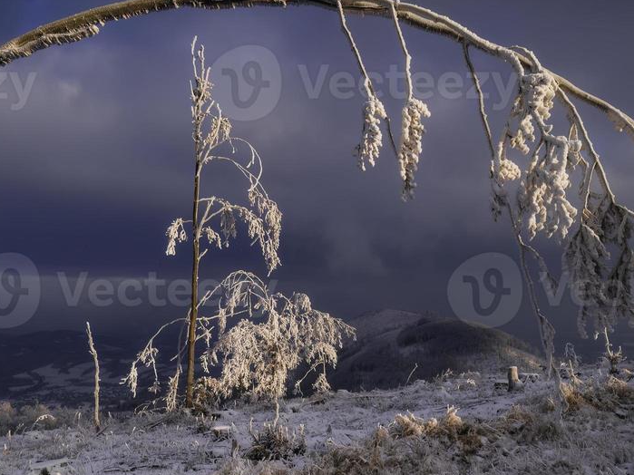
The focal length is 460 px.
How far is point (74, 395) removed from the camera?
55.6m

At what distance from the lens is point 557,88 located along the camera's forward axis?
9.43 feet

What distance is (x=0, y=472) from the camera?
6426 mm

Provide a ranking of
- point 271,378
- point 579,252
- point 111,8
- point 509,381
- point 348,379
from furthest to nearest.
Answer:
point 348,379 > point 509,381 > point 271,378 > point 111,8 > point 579,252

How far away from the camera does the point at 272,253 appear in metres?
11.7

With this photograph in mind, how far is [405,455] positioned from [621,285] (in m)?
4.19

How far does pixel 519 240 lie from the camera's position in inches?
102

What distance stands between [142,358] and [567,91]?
10.6m

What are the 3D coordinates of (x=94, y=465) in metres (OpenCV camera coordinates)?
(-3.70, 3.82, 6.96)

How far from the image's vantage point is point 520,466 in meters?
5.05

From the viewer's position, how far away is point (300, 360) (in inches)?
432

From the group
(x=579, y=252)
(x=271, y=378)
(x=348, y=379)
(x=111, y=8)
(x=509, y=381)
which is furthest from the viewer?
(x=348, y=379)

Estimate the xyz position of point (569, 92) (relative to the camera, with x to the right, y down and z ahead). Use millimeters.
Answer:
(1568, -842, 3162)

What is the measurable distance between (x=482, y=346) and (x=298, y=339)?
41.8 m

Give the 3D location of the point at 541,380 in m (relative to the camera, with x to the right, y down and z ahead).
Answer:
(6.25, 4.15, 12.55)

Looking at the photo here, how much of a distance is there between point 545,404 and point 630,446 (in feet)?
9.10

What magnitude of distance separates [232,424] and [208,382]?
1.48 m

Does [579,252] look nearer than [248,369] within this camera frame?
Yes

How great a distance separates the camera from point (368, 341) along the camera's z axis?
198 ft

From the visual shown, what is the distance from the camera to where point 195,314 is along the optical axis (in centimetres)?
1155

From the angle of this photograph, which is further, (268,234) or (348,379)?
(348,379)

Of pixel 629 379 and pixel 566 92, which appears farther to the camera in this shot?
pixel 629 379

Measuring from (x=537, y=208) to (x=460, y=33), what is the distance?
1159 millimetres
